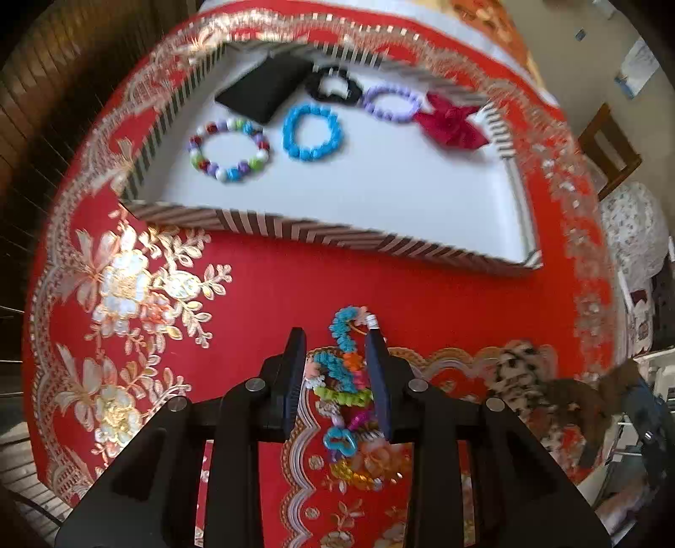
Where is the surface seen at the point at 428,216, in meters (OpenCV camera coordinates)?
(0.078, -0.050, 0.201)

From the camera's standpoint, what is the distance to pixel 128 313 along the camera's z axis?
0.144 metres

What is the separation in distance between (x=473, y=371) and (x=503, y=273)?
0.284 feet

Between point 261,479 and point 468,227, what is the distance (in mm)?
259

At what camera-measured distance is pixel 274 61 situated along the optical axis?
0.184 metres

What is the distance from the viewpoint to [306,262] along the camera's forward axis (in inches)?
6.88

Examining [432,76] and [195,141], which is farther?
[432,76]

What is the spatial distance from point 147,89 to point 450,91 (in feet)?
1.202

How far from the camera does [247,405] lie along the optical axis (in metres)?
0.068

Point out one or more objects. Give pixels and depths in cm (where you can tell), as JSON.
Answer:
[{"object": "blue bracelet", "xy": [312, 132]}, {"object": "black scrunchie", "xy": [333, 84], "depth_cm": 22.2}, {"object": "wooden chair", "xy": [608, 147]}, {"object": "red bow", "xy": [451, 122], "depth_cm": 21.2}, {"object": "colourful charm bracelet", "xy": [344, 379]}, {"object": "purple bracelet", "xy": [392, 103]}]

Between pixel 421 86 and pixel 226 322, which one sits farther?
pixel 421 86

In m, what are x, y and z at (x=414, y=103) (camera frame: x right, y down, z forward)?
(0.090, -0.193, 0.234)

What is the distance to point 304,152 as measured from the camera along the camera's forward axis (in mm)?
187

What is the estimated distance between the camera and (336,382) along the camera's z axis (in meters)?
0.152

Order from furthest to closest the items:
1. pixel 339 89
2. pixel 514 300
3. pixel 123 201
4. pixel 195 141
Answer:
1. pixel 339 89
2. pixel 514 300
3. pixel 195 141
4. pixel 123 201

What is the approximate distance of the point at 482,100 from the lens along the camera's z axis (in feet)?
0.751

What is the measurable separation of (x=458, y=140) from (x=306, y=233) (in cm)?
18.3

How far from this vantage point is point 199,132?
6.90 inches
